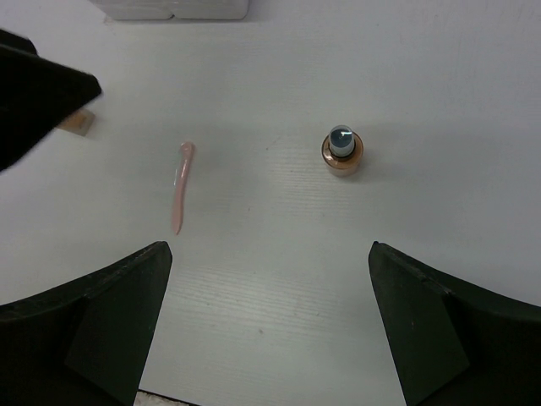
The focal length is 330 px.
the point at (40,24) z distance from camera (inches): 17.4
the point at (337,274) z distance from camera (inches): 13.3
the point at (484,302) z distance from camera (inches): 3.0
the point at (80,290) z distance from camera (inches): 3.5
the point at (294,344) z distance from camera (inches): 13.6
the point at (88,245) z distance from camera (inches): 16.1
